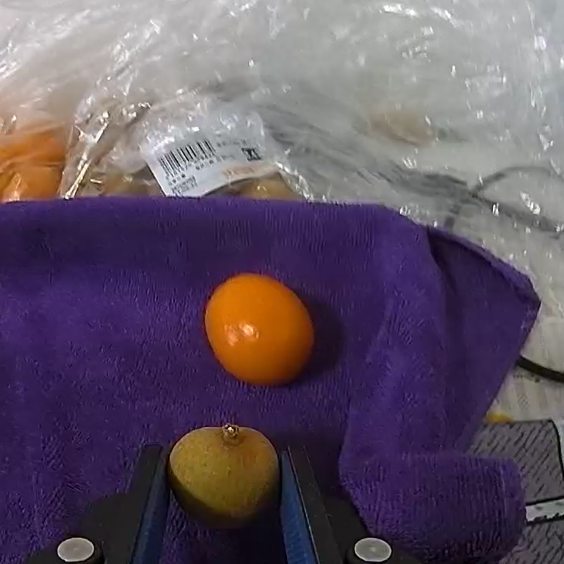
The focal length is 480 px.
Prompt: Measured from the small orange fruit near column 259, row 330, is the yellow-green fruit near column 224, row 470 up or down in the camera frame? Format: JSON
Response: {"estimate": "down"}

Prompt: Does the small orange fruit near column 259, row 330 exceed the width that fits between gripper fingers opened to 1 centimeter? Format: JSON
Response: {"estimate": true}

